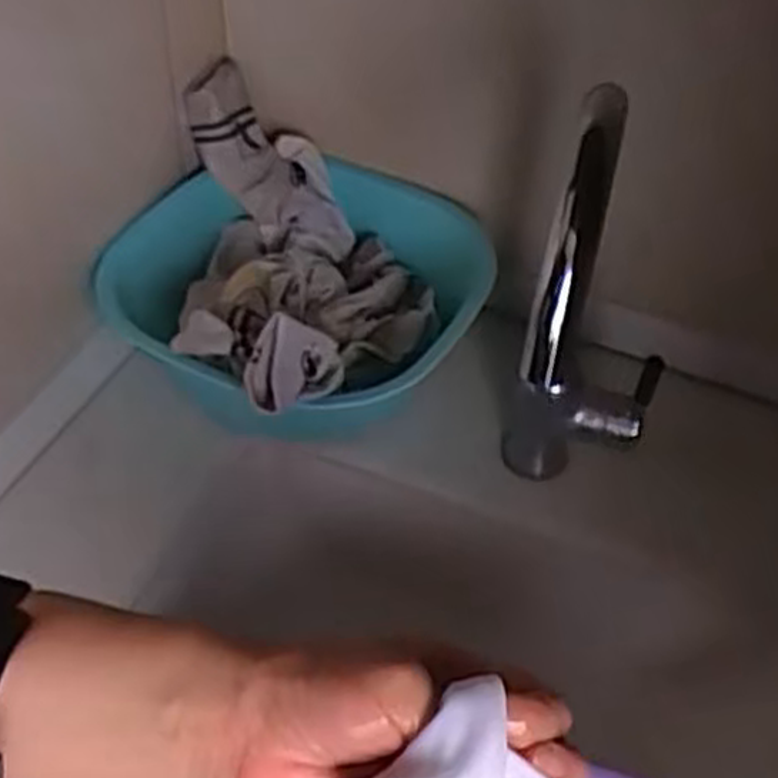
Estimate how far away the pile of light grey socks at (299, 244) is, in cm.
78.4
